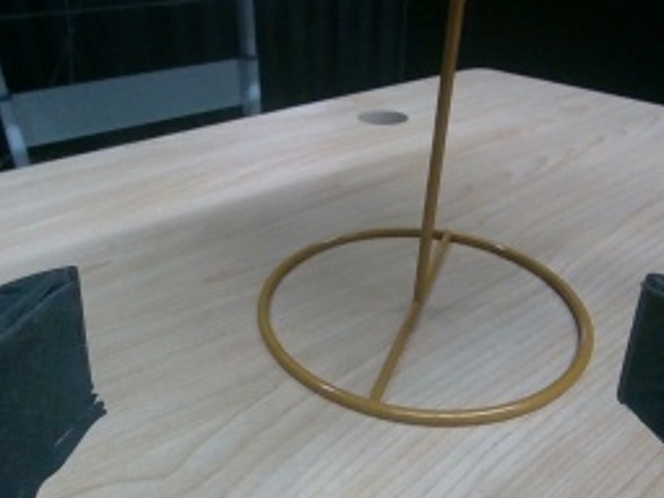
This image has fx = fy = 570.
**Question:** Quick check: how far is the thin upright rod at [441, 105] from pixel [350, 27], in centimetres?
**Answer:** It's about 250.2 centimetres.

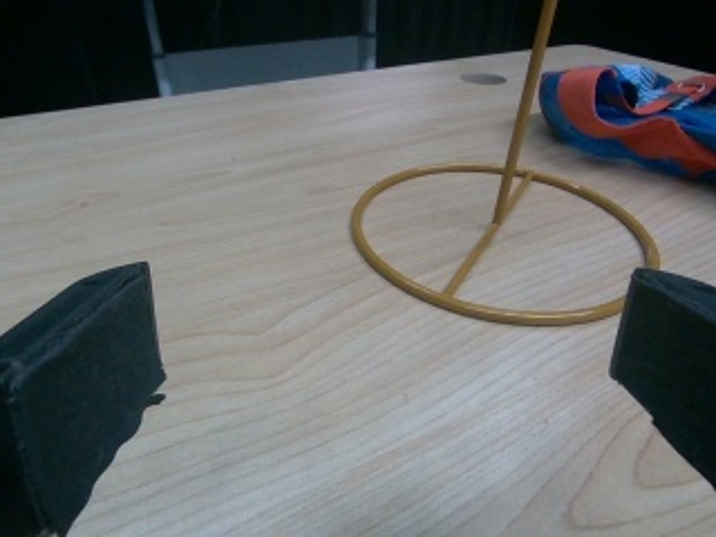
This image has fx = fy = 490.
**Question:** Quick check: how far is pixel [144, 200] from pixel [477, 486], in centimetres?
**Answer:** It's about 24.8 centimetres.

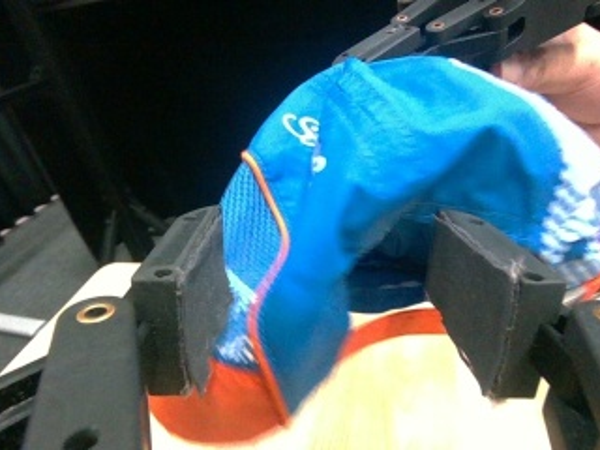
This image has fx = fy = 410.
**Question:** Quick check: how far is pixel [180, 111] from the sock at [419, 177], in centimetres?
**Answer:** It's about 135.3 centimetres.

